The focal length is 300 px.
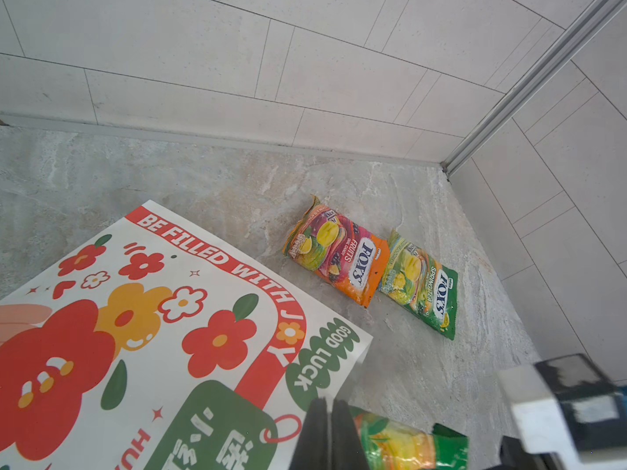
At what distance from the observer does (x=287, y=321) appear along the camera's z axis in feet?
0.623

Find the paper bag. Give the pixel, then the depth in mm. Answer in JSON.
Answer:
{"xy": [121, 351], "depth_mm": 179}

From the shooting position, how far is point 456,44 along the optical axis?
51.9 centimetres

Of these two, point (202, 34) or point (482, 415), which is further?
point (482, 415)

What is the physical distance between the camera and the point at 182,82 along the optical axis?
0.463m

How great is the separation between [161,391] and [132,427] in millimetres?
19

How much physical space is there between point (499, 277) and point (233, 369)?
71.1cm

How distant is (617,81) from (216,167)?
706mm

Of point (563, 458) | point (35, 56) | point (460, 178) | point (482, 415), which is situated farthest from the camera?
point (460, 178)

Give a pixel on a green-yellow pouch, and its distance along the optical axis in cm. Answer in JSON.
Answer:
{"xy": [420, 285], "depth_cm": 50.5}

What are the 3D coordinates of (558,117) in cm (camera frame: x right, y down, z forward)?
(49.1, -21.8, 57.2)

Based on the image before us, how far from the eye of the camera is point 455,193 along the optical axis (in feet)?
2.564

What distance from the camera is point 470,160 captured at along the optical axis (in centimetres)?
74.2

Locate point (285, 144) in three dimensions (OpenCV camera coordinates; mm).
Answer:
(-58, -173, 613)

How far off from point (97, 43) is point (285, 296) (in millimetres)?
419

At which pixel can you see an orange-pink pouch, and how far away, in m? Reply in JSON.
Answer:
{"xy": [338, 255], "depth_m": 0.466}

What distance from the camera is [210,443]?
0.493 feet

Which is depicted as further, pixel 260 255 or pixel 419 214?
pixel 419 214

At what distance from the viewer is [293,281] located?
0.450m

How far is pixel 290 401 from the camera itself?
0.158 meters
